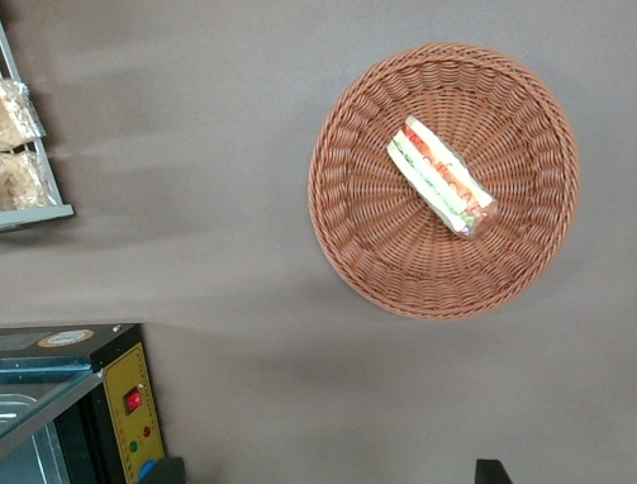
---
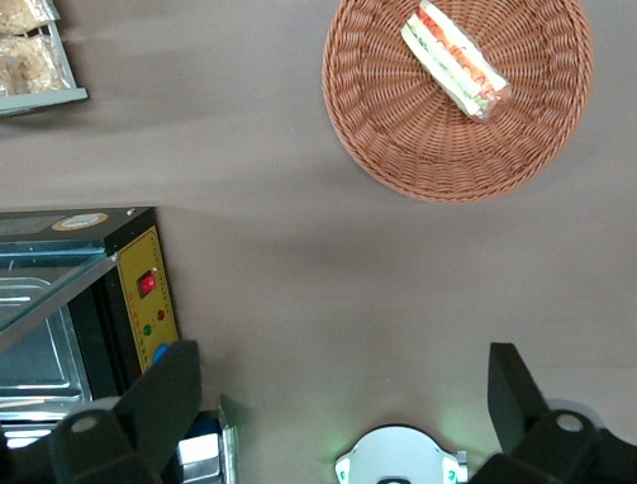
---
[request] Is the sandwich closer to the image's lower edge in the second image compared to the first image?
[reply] No
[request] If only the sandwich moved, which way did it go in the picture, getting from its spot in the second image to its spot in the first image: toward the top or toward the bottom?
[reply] Toward the bottom
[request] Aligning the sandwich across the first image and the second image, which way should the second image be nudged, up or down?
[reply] Down
